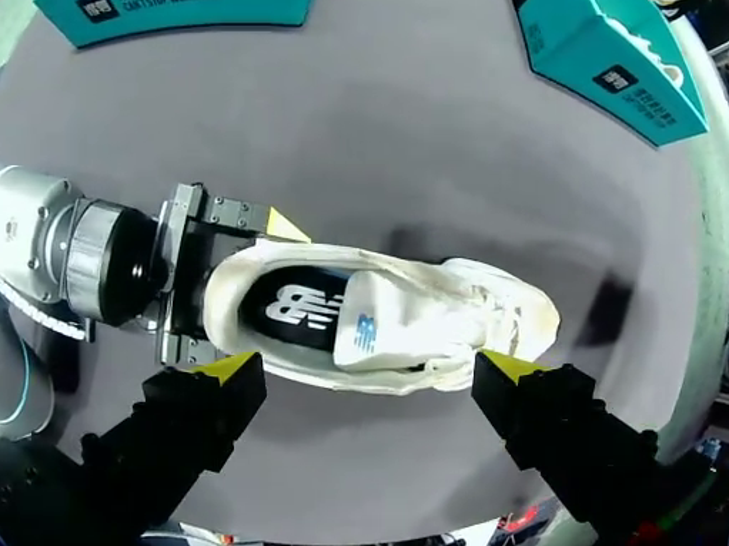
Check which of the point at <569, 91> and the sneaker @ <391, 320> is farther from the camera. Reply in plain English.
The point at <569, 91> is the farther one.
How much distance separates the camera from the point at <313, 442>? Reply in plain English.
Its depth is about 10.2 inches.
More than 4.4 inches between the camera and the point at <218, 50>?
yes
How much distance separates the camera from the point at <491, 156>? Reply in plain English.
Its depth is about 10.9 inches.
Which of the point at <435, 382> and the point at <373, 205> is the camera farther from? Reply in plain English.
That's the point at <373, 205>.
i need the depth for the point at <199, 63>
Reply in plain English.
9.0 inches, roughly.
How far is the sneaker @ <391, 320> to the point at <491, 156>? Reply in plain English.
Straight line: 8.3 inches.
